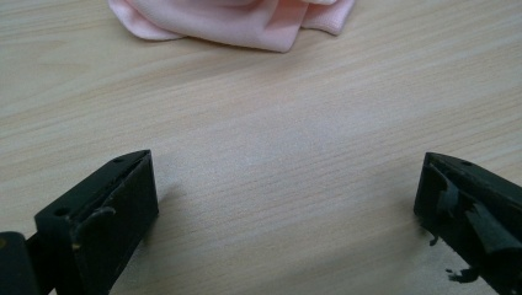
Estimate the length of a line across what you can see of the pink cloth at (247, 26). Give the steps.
Real size ≈ 10.9 cm
Edges: (124, 26), (342, 26)
Size in the image = 342 - 124 = 218 px
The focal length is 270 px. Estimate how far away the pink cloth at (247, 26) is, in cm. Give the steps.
Distance from the camera = focal length × real size / size in the image = 270 × 10.9 / 218 = 13.5 cm
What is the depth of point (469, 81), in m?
0.123
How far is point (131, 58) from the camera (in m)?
0.132
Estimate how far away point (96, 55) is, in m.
0.133
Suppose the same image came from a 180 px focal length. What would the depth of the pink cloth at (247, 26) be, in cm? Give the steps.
Distance from the camera = focal length × real size / size in the image = 180 × 10.9 / 218 = 9.0 cm
